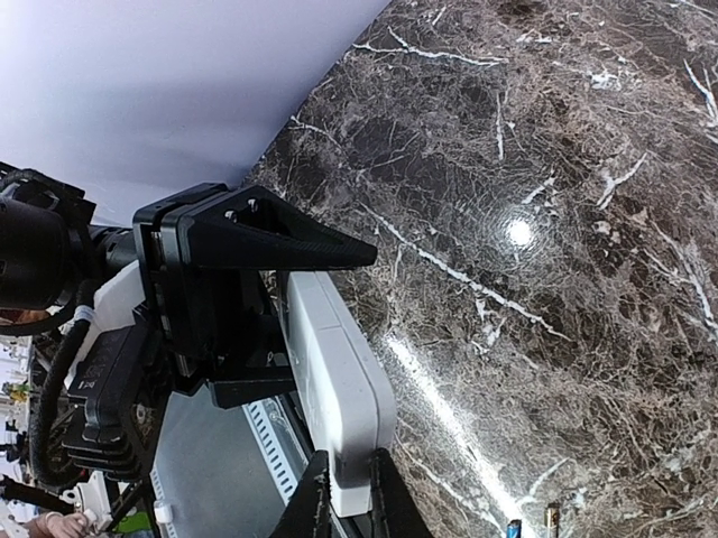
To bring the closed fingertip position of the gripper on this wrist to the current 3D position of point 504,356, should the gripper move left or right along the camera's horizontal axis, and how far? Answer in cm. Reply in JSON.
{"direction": "right", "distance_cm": 13.3}

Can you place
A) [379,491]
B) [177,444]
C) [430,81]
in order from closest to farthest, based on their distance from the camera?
[379,491], [430,81], [177,444]

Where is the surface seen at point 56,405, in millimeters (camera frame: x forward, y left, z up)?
(89, 89, -41)

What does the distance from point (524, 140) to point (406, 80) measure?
0.199m

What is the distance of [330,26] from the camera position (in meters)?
0.542

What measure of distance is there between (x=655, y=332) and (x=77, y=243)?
15.58 inches

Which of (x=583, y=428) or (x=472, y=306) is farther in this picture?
(x=472, y=306)

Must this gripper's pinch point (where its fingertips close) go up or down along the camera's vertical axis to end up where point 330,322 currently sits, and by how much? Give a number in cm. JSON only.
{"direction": "up", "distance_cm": 3.6}

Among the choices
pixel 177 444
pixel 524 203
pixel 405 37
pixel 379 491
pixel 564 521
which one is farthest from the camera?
pixel 177 444

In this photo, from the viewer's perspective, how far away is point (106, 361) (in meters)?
0.107

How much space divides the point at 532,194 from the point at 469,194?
0.215 feet

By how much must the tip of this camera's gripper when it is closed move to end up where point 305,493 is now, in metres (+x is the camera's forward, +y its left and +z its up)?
(-0.023, 0.009, 0.006)

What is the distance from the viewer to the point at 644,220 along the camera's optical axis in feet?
0.823

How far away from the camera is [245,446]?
477 millimetres

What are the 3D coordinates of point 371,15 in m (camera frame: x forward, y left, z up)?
(0.547, -0.039, 0.427)

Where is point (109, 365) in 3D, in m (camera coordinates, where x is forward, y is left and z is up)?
(0.105, 0.077, -0.031)

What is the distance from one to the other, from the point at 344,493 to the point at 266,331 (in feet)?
0.422

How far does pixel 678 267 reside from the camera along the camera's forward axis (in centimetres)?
22.5

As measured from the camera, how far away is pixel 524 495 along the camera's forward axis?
0.258 metres

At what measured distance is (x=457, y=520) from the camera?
0.286m

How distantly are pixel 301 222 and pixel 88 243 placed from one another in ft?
0.401

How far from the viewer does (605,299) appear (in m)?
0.261

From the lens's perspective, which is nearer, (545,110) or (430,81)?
(545,110)

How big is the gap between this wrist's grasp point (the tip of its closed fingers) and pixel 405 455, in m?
0.280

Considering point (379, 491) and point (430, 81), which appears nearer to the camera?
point (379, 491)

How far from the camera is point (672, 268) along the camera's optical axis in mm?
228

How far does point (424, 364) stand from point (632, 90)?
1.114 feet
